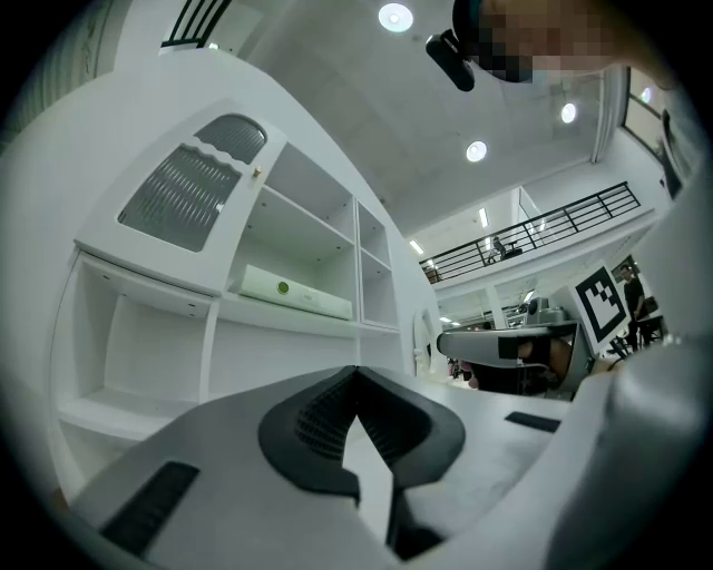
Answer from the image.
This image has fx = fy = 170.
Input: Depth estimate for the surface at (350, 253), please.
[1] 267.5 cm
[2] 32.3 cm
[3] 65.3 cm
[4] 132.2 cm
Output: 3
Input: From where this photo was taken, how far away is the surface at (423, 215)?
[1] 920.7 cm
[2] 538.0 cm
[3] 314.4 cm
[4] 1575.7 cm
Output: 2
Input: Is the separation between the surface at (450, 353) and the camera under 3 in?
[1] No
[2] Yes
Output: 1
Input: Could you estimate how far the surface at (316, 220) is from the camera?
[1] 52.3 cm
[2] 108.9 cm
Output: 1
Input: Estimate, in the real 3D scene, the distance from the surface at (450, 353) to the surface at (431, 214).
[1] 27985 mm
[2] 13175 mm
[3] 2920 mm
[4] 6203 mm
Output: 4
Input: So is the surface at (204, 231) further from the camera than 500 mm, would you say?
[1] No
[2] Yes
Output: 1
